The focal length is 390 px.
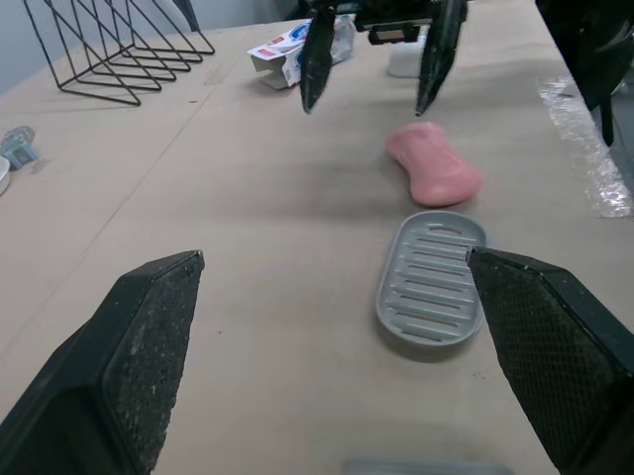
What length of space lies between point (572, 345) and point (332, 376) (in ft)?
0.495

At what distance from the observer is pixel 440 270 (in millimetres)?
236

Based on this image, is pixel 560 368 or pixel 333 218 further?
pixel 333 218

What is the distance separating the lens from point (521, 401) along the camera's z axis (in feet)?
0.260

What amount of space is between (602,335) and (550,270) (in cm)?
1.7

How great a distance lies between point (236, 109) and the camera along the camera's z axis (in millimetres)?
455

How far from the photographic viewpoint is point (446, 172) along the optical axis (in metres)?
0.267

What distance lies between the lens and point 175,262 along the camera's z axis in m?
0.085

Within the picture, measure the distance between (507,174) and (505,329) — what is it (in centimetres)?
23.4

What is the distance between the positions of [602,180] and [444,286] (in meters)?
0.145

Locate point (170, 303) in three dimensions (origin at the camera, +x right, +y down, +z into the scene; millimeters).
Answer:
(-30, 14, 79)

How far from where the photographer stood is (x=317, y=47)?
0.249 meters

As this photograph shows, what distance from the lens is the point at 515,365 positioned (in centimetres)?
8.1

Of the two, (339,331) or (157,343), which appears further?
(339,331)

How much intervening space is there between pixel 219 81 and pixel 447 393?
48.2cm

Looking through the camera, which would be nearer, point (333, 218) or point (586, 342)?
point (586, 342)

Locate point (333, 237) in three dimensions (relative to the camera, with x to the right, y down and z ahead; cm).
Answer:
(1.0, 0.1, 27.4)

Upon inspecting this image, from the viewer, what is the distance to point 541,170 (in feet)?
0.929

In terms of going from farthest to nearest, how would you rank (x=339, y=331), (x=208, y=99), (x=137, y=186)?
(x=208, y=99) → (x=137, y=186) → (x=339, y=331)

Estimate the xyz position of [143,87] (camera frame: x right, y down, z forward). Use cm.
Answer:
(-24.6, -20.9, 54.1)

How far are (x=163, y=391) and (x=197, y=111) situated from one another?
1.469 ft

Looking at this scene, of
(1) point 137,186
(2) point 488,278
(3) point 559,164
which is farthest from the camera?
(1) point 137,186

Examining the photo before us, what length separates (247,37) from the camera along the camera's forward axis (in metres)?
0.627
